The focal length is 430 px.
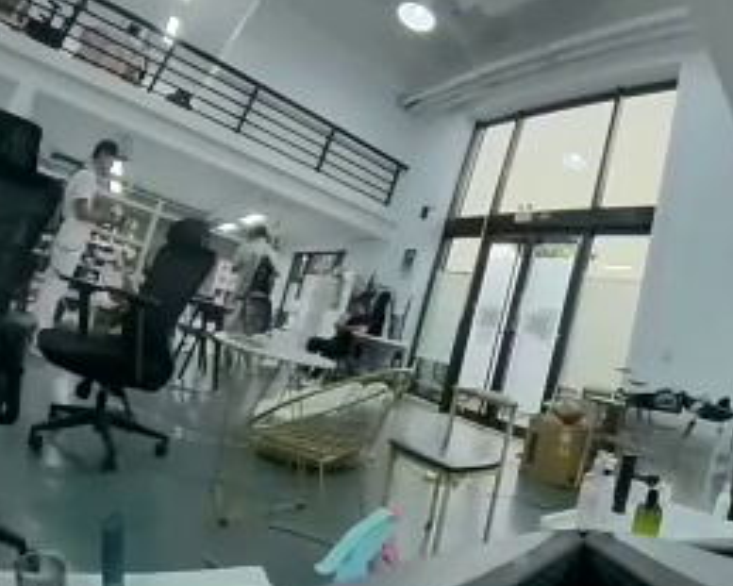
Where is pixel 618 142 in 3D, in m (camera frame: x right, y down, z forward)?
(2.541, -1.718, 3.939)

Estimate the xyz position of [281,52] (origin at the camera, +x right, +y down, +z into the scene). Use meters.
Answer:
(-1.333, -3.193, 5.885)

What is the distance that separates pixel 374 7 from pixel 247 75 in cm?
184.8

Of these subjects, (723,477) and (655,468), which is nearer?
(723,477)

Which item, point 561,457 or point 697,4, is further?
point 561,457

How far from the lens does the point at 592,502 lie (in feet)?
2.60

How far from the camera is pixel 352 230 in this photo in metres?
6.60

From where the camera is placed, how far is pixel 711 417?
6.222 ft

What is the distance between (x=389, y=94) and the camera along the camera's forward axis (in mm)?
6642

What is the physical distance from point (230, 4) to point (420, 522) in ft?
20.91

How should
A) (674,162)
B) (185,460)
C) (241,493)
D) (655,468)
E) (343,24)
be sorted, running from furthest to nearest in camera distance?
(343,24), (674,162), (655,468), (185,460), (241,493)

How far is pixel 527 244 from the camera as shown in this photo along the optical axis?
179.25 inches

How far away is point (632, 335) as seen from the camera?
302.9 cm

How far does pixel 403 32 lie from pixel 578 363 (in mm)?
5082

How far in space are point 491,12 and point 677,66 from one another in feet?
7.66

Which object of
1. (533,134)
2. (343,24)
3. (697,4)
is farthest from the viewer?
(343,24)

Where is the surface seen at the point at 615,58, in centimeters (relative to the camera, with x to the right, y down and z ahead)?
(247.2, -273.1, 389.5)

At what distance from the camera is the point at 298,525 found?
1648 millimetres

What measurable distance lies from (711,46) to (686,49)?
3036 mm

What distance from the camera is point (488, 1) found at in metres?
4.47

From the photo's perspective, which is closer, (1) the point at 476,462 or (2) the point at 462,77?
(1) the point at 476,462

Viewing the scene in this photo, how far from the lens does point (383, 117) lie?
662.4 centimetres

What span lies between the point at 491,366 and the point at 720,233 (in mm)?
2767
